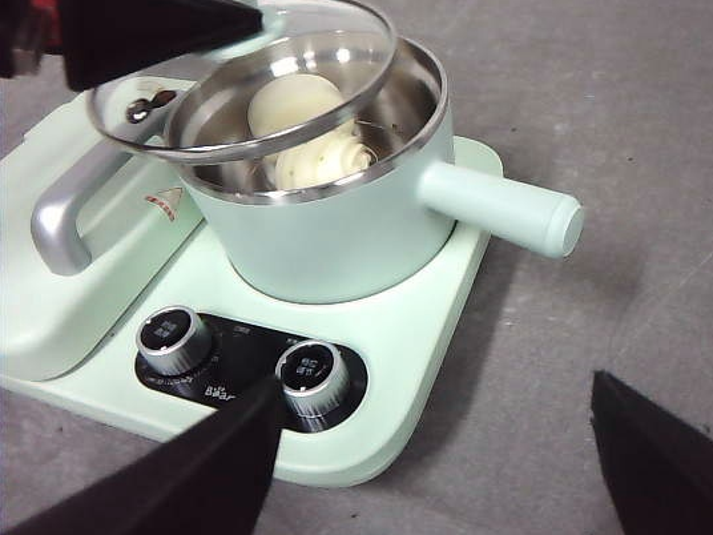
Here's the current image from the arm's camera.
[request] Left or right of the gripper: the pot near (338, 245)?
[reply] left
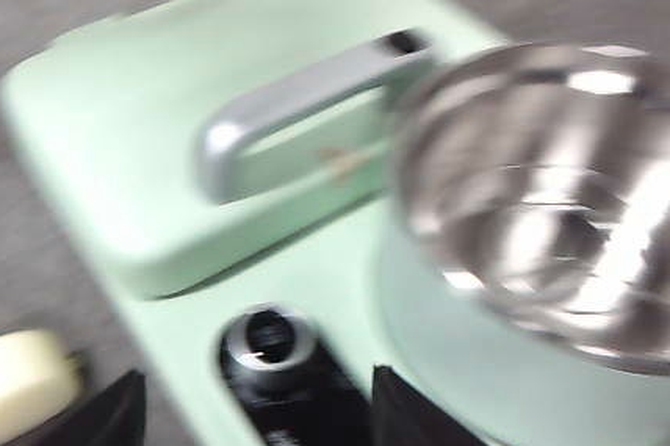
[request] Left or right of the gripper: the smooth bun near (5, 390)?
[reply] left
